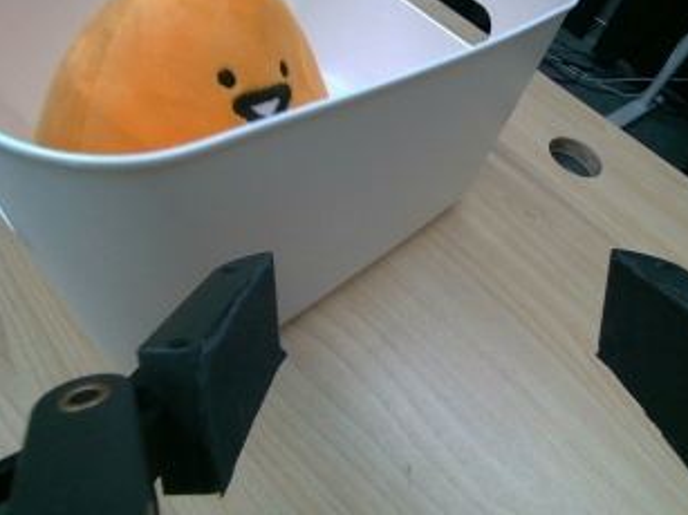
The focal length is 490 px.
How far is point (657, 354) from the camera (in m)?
0.082
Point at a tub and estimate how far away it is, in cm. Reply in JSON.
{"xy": [317, 180], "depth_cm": 15.8}
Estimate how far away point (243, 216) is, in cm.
14.3
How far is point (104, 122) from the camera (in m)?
0.148
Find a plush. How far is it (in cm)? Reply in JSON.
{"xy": [178, 61], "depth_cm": 15.0}
